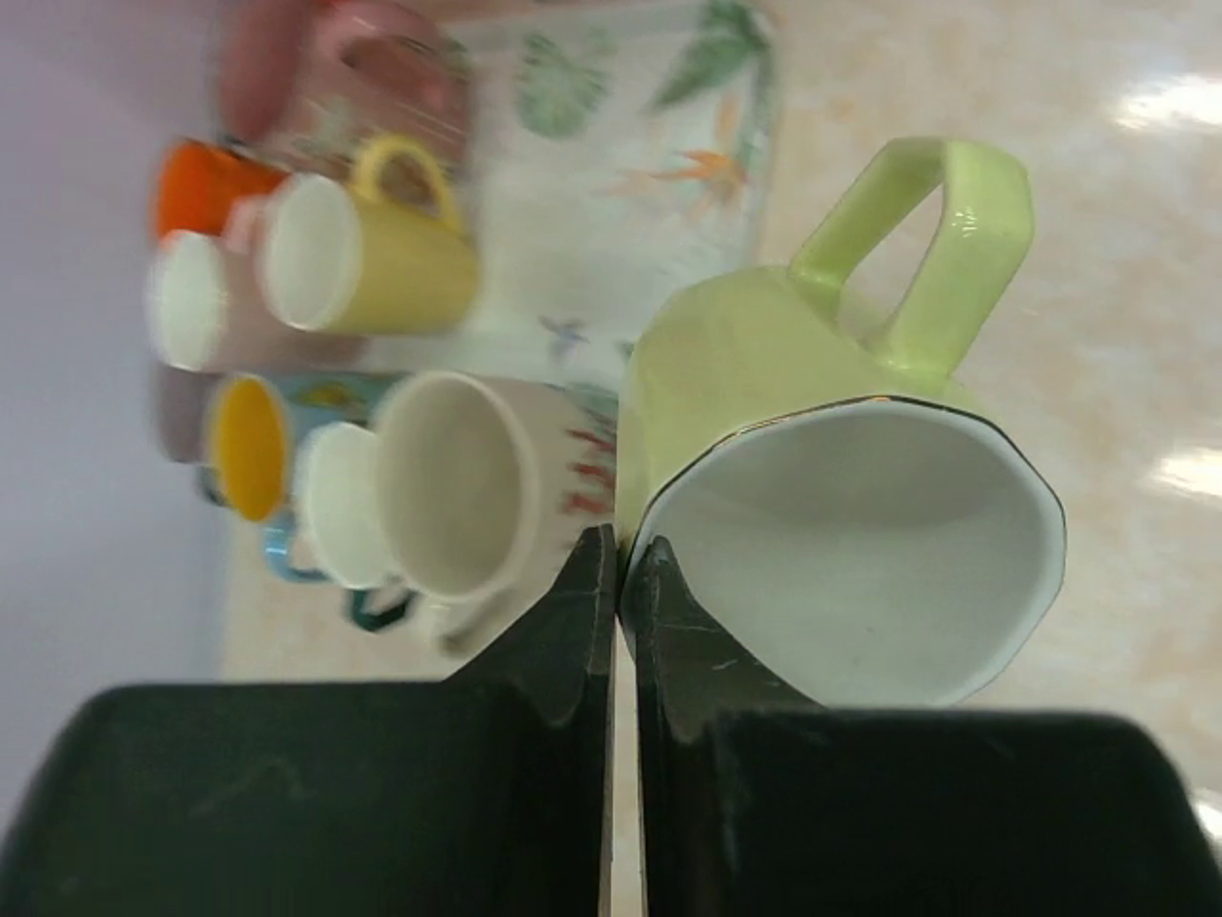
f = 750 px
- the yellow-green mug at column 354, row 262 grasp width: 11 cm
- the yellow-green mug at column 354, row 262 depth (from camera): 37 cm
